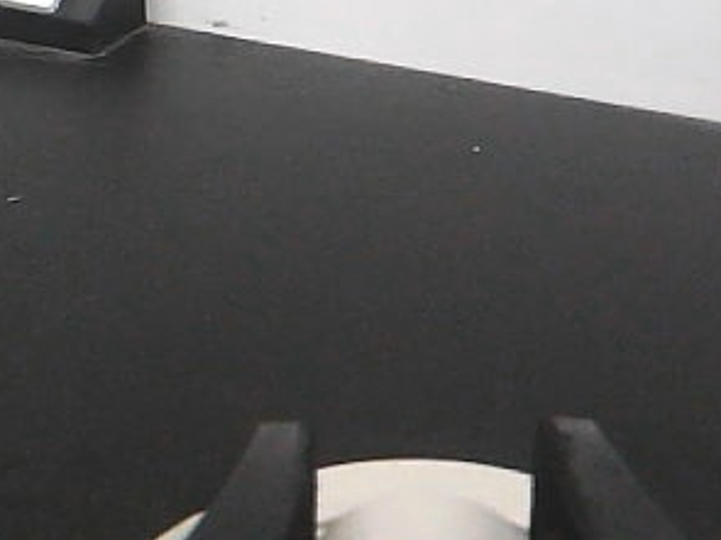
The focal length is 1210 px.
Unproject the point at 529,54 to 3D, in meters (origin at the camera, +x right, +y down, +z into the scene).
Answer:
(0.119, -0.153, 0.846)

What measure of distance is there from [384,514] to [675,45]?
0.753 metres

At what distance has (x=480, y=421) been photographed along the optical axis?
50.7 cm

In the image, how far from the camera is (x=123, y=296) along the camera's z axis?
57.0 cm

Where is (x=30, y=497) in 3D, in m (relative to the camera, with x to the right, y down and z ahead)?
(-0.118, 0.081, 0.447)

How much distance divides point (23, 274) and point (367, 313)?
0.163m

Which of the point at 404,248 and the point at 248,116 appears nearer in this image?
the point at 404,248

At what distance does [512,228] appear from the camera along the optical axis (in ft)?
2.180

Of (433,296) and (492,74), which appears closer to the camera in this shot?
(433,296)

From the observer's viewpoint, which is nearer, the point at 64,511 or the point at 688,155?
the point at 64,511

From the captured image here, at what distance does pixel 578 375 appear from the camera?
0.544 m

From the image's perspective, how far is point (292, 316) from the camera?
0.567 m

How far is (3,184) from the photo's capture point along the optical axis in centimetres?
66.0

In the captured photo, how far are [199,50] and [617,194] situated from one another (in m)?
0.327

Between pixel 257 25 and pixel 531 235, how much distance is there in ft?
1.084

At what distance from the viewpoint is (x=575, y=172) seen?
73.5cm

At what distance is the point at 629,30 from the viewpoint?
0.817 m

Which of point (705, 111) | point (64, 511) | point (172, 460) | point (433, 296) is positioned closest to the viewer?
point (64, 511)

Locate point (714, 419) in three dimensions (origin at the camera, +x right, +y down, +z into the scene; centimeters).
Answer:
(15.3, 6.5, 52.3)

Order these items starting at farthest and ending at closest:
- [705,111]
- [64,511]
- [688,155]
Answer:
[705,111]
[688,155]
[64,511]

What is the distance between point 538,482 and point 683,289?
1.727 feet

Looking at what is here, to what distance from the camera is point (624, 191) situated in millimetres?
717

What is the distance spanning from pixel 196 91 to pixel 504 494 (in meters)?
0.562
